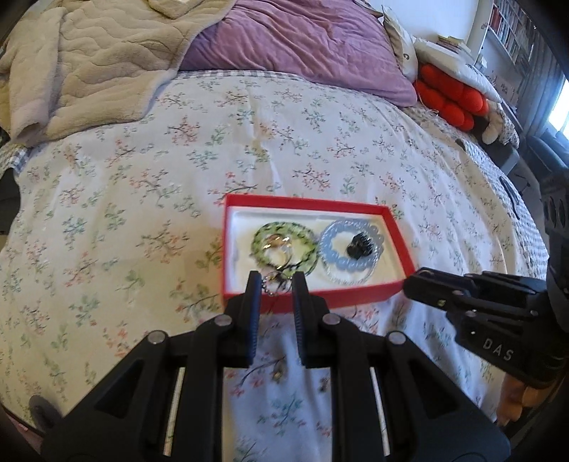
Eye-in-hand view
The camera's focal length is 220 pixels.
Camera distance of the spot at pixel (x=215, y=285)?
=> Roughly 193 mm from the viewpoint.
Locate the red box and estimate the distance from the camera (mm).
=> (x=350, y=295), 171 mm
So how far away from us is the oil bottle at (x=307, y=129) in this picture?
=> I don't see the oil bottle anywhere in the frame.
Is the spot at pixel (x=233, y=74) less than 200 mm away from where the picture was taken? Return a boolean.
=> False
